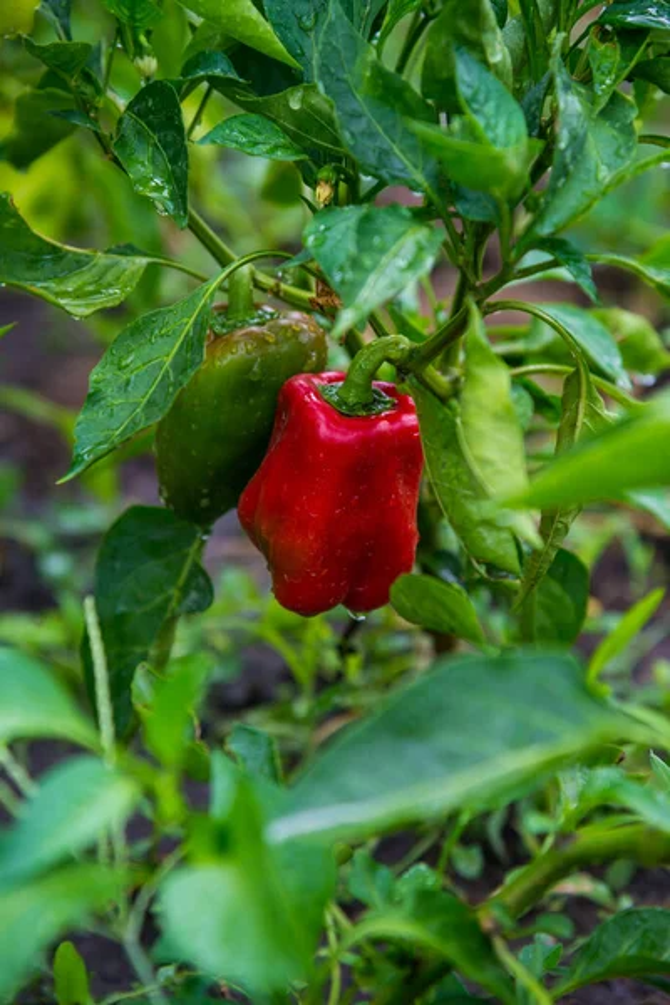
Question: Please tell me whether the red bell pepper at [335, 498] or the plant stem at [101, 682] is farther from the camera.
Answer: red bell pepper

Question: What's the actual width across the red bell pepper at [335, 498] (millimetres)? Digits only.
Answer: 67

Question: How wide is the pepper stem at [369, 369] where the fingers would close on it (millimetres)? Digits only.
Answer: 10

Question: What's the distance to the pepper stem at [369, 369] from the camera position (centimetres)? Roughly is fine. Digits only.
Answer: 65

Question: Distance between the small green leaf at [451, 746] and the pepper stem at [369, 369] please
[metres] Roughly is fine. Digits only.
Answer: 0.22

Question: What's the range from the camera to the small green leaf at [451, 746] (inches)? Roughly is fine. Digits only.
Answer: 18

